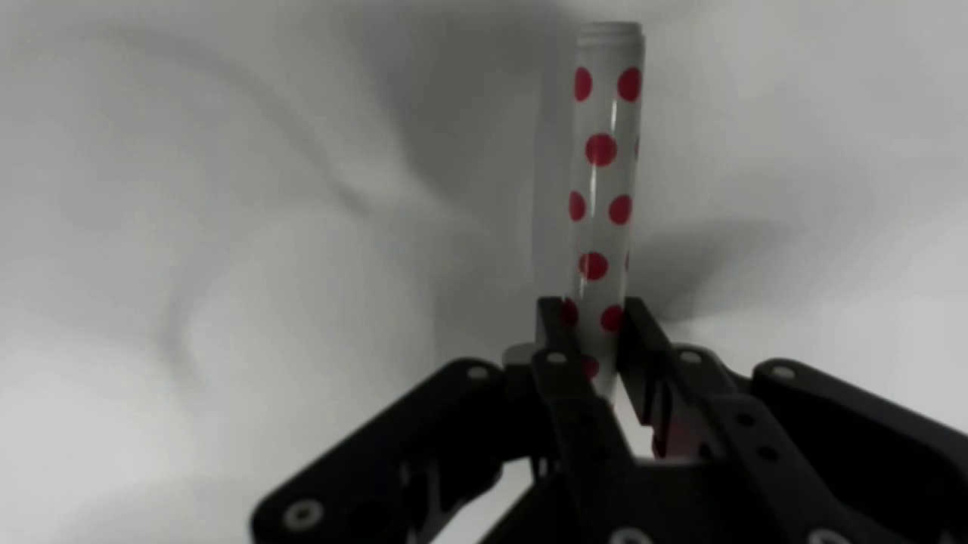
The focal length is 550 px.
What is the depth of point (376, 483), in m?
0.089
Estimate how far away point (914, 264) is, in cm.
17.0
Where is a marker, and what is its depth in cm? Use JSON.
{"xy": [605, 174], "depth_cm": 14.0}
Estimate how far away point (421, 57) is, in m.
0.159
